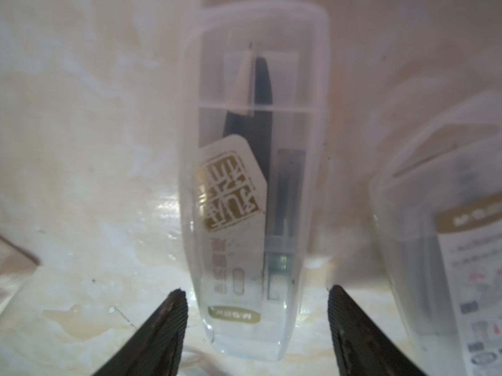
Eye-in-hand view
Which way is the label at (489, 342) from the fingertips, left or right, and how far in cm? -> Estimate: 8.4 centimeters to the right.
